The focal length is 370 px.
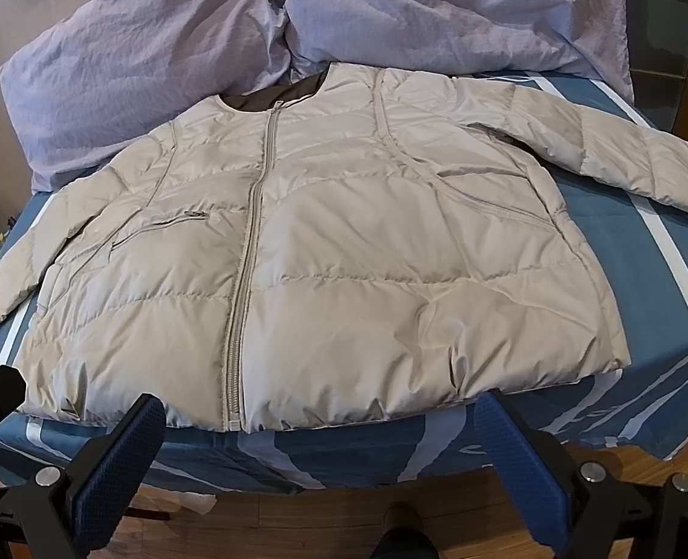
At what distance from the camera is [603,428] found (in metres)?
0.29

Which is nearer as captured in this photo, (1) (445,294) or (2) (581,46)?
(1) (445,294)

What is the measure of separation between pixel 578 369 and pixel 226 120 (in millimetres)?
547

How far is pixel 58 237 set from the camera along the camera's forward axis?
0.43 metres

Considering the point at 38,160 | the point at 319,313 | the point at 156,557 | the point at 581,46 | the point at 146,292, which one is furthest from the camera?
the point at 156,557

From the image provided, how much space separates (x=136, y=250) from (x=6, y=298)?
30.6cm

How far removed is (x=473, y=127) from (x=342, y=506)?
0.89 meters

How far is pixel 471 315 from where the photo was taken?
237 millimetres

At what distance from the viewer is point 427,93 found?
46.7 centimetres

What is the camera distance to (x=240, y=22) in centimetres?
48.6

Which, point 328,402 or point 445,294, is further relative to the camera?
point 445,294

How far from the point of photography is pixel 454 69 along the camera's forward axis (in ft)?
1.68

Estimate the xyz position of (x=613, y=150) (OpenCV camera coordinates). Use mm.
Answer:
(331, -158, 348)

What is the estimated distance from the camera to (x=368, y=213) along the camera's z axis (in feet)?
1.04

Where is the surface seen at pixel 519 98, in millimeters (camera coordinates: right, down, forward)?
(233, -236, 408)

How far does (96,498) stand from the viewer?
0.205 feet

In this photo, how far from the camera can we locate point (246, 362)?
0.817ft

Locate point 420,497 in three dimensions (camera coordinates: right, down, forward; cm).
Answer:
(20.2, 54.8, 81.5)

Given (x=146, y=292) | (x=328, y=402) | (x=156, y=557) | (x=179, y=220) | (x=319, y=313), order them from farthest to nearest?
(x=156, y=557)
(x=179, y=220)
(x=146, y=292)
(x=319, y=313)
(x=328, y=402)

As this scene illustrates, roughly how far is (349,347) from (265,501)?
0.87 metres

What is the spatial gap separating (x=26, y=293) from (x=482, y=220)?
0.58 metres

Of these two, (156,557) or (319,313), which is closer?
(319,313)

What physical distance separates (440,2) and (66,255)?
64.6 cm
